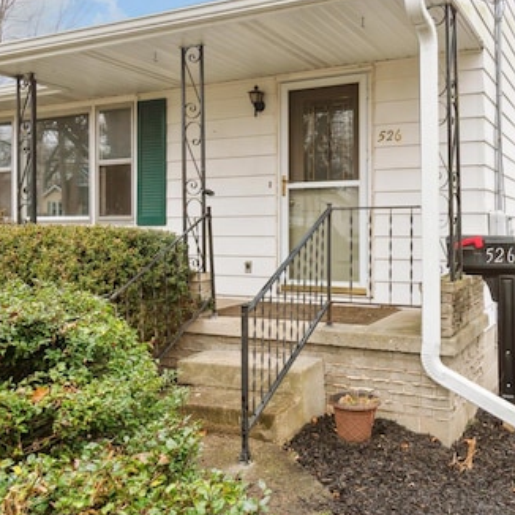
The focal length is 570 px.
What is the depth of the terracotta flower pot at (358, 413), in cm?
334.6
